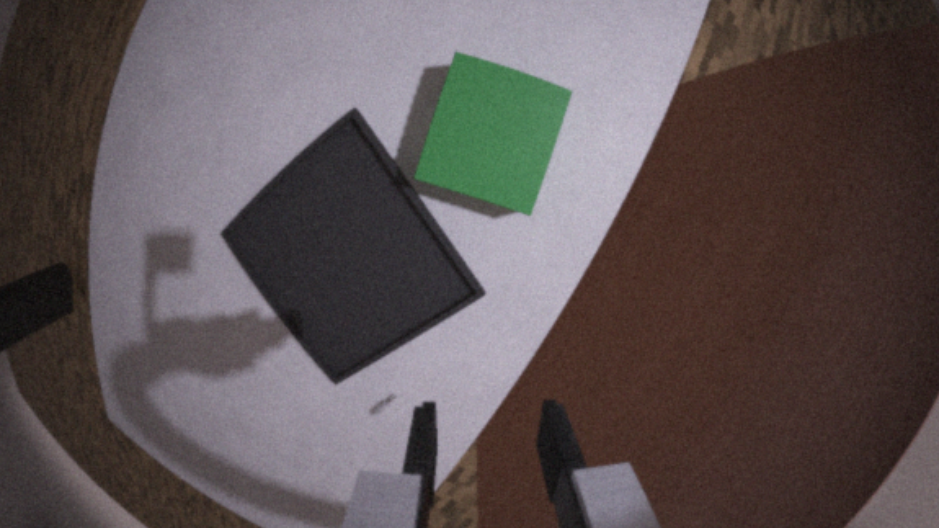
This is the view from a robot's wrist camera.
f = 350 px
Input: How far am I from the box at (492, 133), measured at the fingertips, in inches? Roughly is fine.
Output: The gap is 9 inches.
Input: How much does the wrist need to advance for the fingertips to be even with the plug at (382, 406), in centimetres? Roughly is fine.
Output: 23 centimetres in the pointing direction.
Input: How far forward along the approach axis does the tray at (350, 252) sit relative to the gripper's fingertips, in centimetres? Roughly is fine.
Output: 24 centimetres more.
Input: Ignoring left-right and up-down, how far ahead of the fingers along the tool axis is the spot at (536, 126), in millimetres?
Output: 196 millimetres from the fingertips.
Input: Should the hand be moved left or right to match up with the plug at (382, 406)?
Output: Left!
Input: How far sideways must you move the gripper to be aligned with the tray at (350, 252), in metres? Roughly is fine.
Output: 0.12 metres left, more or less.
